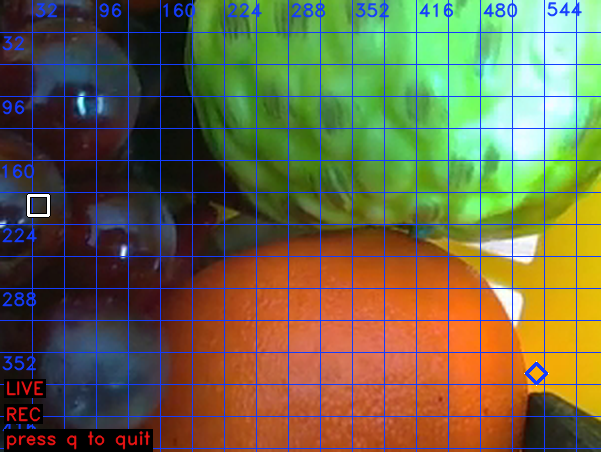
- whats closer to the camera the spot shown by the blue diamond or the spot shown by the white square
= spot shown by the white square
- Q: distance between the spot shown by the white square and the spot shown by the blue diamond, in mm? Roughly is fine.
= 105
